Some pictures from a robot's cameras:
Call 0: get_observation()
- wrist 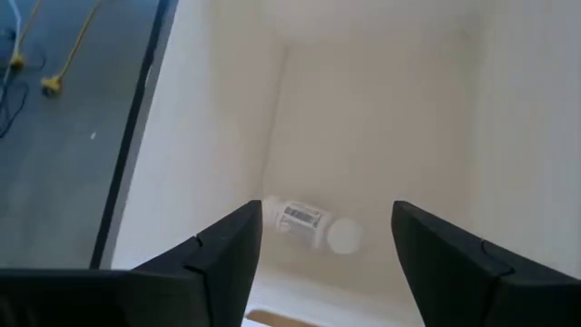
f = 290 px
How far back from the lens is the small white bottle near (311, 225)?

Roughly 0.404 metres.

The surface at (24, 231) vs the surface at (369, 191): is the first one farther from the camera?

Yes.

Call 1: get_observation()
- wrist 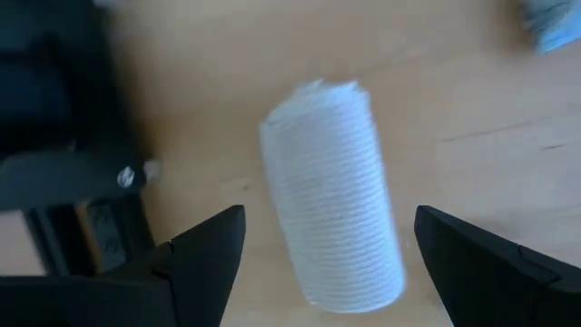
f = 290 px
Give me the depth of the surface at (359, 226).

0.136 metres or so.

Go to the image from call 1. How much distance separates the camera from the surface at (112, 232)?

The camera is 0.180 metres from the surface at (112, 232).

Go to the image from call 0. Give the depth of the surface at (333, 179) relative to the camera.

Its depth is about 0.404 metres.

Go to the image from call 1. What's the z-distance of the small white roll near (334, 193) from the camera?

The small white roll near (334, 193) sits about 0.132 metres away.

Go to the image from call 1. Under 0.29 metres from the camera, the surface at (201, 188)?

Yes.

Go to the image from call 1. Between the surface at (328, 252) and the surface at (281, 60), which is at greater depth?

It would be the surface at (281, 60).

